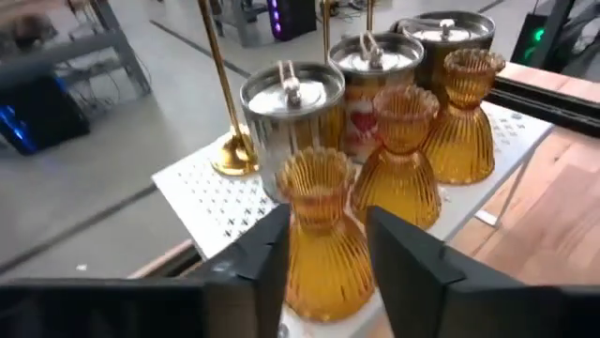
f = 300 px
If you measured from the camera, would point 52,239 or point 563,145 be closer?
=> Point 563,145
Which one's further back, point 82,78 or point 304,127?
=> Point 82,78
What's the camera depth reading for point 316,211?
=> 145 mm
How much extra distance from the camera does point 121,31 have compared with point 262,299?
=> 2347 mm
